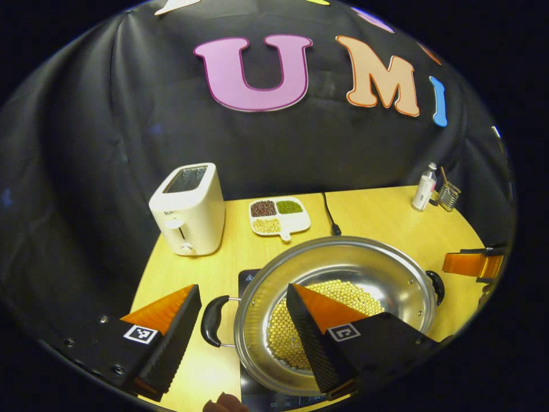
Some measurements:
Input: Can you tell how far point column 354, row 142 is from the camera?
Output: about 48.4 centimeters
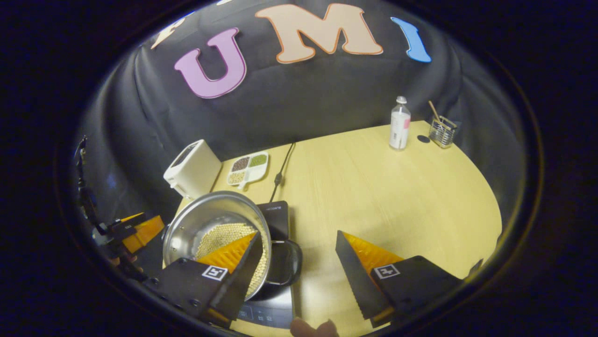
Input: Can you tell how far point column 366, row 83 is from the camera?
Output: about 39.4 centimeters
